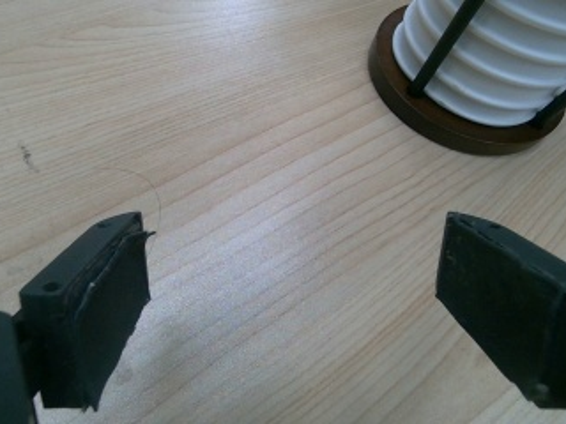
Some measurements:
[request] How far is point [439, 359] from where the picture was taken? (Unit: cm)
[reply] 15.1
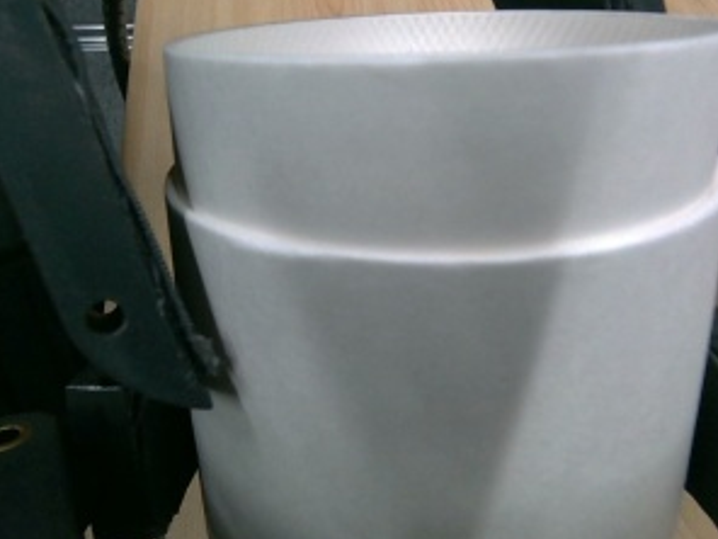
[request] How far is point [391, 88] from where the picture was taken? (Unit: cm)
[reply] 4.0
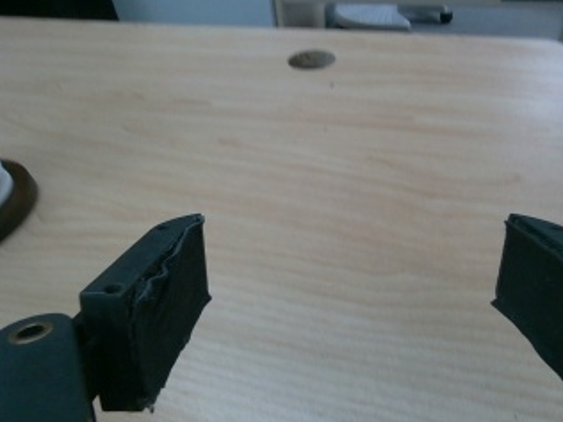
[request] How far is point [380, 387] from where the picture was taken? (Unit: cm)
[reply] 15.3
